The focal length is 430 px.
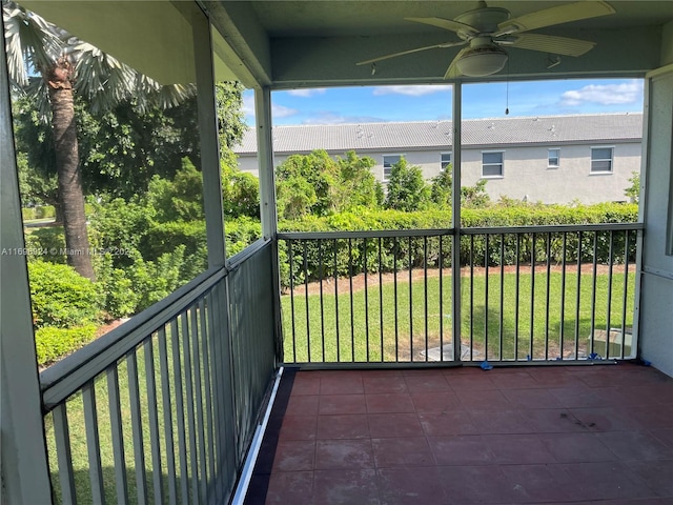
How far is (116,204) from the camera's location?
117 centimetres

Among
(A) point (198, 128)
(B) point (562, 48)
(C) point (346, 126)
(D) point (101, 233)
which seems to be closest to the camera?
(D) point (101, 233)

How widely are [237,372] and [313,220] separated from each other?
312 cm

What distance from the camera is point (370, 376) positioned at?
131 inches

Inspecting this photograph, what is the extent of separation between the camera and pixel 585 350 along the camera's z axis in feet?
13.4

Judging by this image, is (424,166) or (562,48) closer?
(562,48)

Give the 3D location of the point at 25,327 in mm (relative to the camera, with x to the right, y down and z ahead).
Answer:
(-499, 121, 695)

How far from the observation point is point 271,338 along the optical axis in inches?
132

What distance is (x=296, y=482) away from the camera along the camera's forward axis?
210 cm

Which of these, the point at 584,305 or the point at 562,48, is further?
the point at 584,305

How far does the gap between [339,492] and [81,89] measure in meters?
1.90

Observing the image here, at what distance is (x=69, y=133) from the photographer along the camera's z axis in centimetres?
95

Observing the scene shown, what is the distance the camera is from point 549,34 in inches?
125

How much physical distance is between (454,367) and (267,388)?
148 cm

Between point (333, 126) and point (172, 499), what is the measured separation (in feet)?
17.0

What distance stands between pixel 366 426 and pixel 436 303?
444cm

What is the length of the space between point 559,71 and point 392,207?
244 cm

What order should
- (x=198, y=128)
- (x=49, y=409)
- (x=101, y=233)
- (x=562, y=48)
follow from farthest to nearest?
(x=562, y=48) → (x=198, y=128) → (x=101, y=233) → (x=49, y=409)

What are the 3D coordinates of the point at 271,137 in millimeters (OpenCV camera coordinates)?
(-495, -881, 3312)

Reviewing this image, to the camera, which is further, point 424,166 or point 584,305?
point 584,305

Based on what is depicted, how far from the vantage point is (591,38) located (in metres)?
3.19

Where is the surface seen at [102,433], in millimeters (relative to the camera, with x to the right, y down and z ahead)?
(-591, 458, 1094)

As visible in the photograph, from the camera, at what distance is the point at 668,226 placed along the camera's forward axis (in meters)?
3.20
